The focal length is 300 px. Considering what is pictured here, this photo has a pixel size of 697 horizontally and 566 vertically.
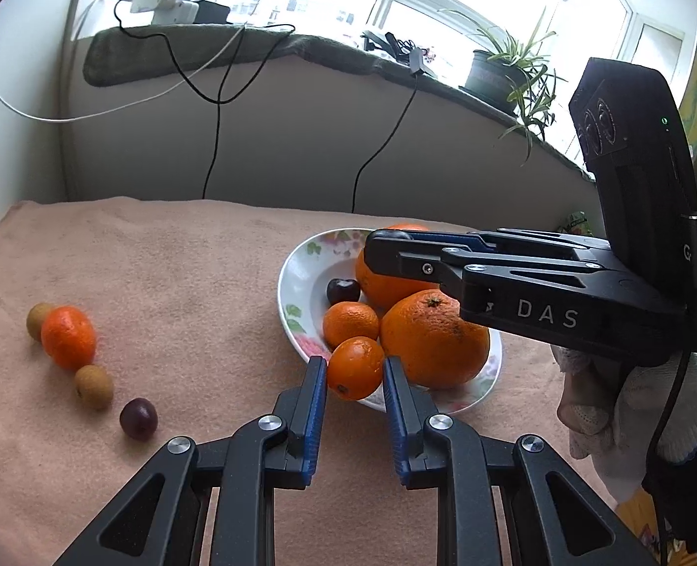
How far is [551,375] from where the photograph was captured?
24.9 centimetres

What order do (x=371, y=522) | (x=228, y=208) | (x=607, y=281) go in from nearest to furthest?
1. (x=607, y=281)
2. (x=371, y=522)
3. (x=228, y=208)

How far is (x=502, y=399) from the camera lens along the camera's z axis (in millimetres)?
215

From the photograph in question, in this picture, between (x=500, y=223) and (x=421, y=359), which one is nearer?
(x=421, y=359)

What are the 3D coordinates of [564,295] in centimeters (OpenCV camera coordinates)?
(6.3, 0.3, 7.2)

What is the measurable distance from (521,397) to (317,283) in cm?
20.1

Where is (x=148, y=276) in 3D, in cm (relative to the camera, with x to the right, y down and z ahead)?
(-15.9, -0.5, 20.4)

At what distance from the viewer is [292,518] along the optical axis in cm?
11.9

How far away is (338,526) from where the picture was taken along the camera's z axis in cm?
12.1

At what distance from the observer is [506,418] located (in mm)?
199

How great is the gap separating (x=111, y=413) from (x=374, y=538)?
6.47 inches

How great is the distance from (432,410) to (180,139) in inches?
17.17

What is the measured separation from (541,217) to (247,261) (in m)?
0.78

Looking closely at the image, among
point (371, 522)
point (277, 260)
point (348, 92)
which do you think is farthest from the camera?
point (348, 92)

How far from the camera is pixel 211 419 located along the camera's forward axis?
148 mm

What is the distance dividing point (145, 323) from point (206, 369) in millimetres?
58

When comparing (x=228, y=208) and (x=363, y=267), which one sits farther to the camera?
(x=228, y=208)

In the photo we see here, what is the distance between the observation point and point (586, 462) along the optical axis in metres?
0.18

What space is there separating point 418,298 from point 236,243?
167 millimetres

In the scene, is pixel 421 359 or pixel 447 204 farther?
pixel 447 204

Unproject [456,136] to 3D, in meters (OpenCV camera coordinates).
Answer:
(0.190, -0.260, 0.469)

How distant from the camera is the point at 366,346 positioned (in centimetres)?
12.2

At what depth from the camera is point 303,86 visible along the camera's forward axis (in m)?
0.35
